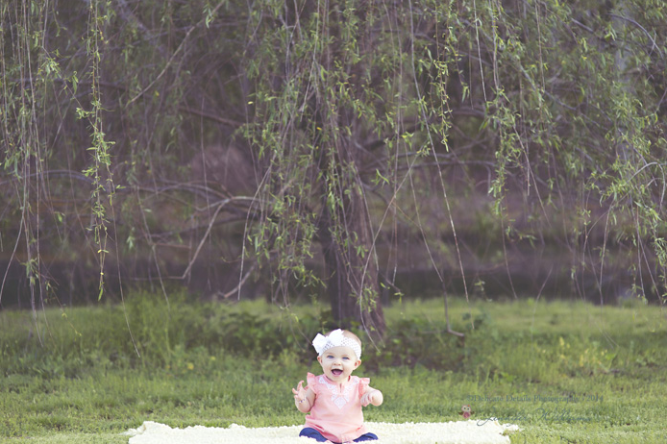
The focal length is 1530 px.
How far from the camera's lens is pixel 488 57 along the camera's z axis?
11327mm

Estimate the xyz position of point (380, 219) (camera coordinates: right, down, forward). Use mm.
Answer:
(457, -24, 14999)

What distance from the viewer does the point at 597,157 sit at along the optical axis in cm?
1114

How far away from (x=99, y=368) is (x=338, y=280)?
2194 mm

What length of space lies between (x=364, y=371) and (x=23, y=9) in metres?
4.63

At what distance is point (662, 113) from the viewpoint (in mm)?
10207

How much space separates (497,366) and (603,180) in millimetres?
2383

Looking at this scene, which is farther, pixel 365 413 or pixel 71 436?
pixel 365 413

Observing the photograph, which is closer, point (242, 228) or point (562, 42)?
point (562, 42)

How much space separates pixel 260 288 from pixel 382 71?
6.29 metres

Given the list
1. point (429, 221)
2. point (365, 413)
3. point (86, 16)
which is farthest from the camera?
point (429, 221)

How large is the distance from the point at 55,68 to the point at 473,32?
3.02 meters

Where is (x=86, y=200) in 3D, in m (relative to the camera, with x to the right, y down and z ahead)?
(-1.96, -0.17, 12.12)

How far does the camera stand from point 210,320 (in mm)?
13650

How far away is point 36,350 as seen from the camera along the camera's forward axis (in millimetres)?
12371

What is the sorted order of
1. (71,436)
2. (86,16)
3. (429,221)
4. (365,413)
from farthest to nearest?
(429,221)
(86,16)
(365,413)
(71,436)

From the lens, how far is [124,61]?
1114 centimetres

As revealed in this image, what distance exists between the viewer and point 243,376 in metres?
11.3

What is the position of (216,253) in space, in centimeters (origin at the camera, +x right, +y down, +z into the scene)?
(-113, 30, 1477)

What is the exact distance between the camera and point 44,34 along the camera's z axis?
8.68 meters

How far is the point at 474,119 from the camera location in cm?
1458

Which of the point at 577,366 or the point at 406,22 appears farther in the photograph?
the point at 577,366

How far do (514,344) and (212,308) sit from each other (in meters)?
2.73
